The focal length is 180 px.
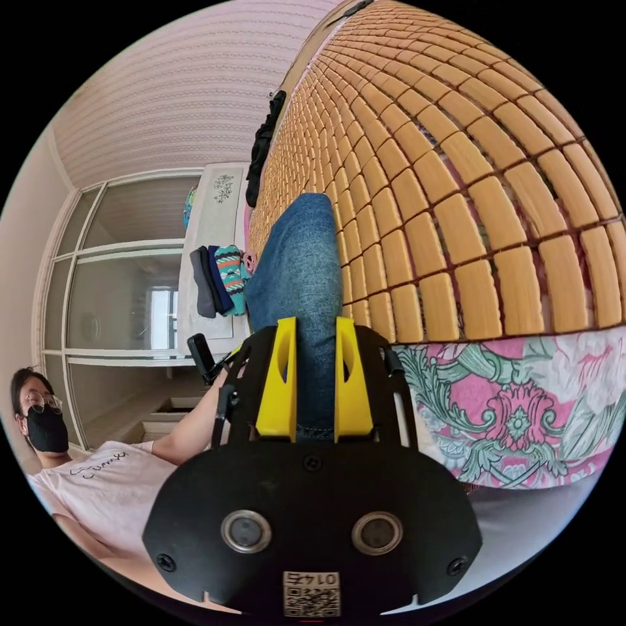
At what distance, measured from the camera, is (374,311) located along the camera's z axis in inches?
5.18

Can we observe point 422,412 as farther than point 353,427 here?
Yes

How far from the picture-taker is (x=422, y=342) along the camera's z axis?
0.098 metres

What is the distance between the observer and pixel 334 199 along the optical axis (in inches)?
6.90

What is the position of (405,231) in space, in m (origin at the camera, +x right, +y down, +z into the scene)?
(0.059, -0.057, 0.100)

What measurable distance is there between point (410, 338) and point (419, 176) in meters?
0.103

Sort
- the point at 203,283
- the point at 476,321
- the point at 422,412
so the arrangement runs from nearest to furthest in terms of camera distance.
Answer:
the point at 476,321 → the point at 422,412 → the point at 203,283

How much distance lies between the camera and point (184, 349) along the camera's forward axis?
1069mm

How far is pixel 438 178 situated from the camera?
0.230ft

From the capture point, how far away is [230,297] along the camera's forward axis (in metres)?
0.709

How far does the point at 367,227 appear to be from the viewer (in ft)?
0.433

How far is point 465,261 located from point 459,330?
0.113 feet

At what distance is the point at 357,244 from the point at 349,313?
0.061m

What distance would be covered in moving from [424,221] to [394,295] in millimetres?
51

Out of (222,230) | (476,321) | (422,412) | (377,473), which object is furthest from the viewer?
(222,230)

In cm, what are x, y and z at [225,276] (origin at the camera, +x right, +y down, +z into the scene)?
(-35.7, -17.9, 68.0)

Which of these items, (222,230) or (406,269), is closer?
(406,269)

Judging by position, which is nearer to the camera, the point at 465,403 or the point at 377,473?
the point at 377,473

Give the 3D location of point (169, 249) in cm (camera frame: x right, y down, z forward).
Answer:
(-115.9, -56.7, 112.4)

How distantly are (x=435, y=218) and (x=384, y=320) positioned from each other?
0.242 feet

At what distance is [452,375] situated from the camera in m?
0.079

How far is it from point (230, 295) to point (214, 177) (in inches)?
55.10

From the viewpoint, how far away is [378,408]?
65 millimetres
